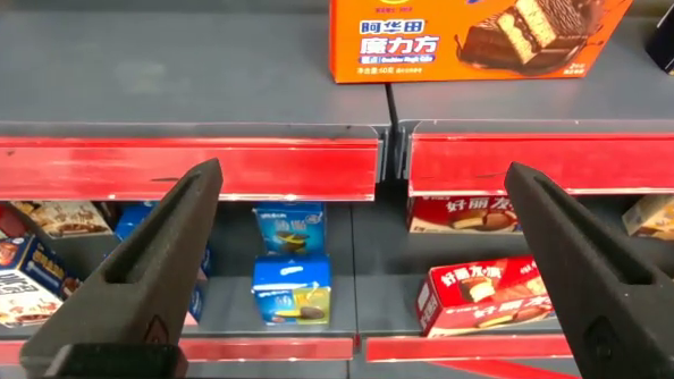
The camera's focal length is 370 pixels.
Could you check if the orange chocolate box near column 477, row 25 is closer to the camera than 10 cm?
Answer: No.
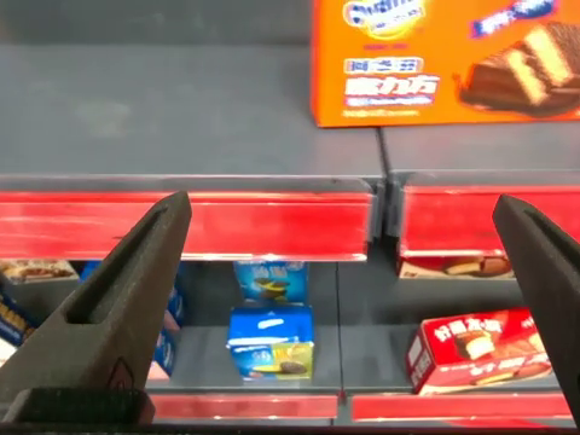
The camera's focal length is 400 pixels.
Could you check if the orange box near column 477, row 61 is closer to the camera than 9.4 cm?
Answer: No.
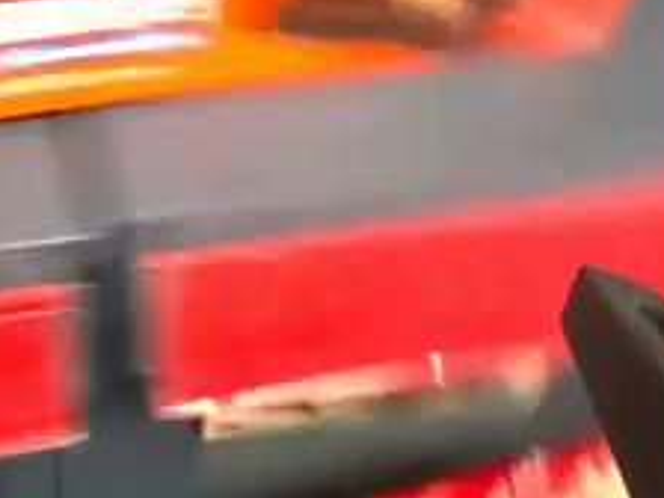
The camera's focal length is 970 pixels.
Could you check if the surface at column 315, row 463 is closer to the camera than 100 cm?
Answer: Yes.
